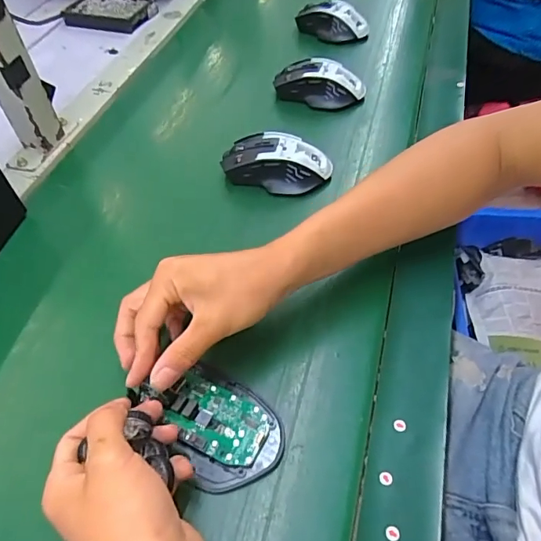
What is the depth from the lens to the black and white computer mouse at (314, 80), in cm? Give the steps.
Edges: (277, 74), (365, 96)
Actual size parallel to the image plane ≈ 11.6 cm
Size in the image = √((365 − 277)² + (96 − 74)²) = 91 px
Focal length ≈ 470 px
Depth = focal length × actual size / size in the image = 470 × 11.6 / 91 = 59.9 cm
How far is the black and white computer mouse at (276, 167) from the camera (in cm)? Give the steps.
Edges: (225, 151), (331, 178)
Actual size parallel to the image plane ≈ 11.7 cm
Size in the image = √((331 − 225)² + (178 − 151)²) = 109 px
Depth = focal length × actual size / size in the image = 470 × 11.7 / 109 = 50.4 cm
